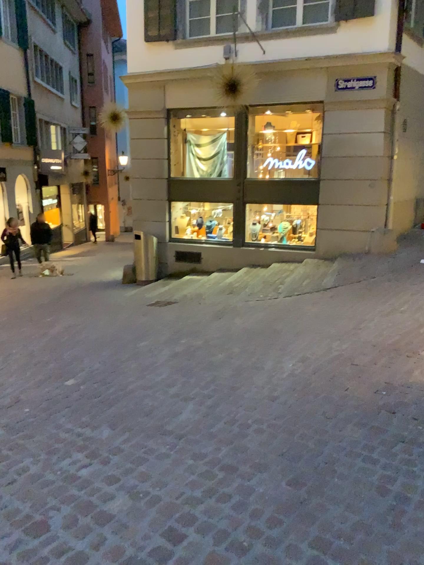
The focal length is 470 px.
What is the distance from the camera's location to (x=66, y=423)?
300 cm

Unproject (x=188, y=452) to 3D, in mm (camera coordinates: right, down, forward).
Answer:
(-129, 974, 2588)

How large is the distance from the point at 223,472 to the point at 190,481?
7.1 inches

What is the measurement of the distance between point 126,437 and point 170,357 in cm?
148

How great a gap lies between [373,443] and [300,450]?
16.5 inches

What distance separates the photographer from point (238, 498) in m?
2.16

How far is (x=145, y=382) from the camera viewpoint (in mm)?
3676

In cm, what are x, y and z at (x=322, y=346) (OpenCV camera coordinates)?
(102, 65, 430)

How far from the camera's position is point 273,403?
315 centimetres

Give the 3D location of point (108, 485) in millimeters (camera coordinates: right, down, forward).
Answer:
(-504, 1026, 2295)

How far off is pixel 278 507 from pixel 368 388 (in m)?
1.50

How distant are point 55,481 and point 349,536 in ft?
4.65

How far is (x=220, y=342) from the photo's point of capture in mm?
4656

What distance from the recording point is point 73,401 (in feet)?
11.0

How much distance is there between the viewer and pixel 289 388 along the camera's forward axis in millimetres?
3389

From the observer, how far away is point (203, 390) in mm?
3438

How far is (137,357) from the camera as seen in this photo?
432 centimetres
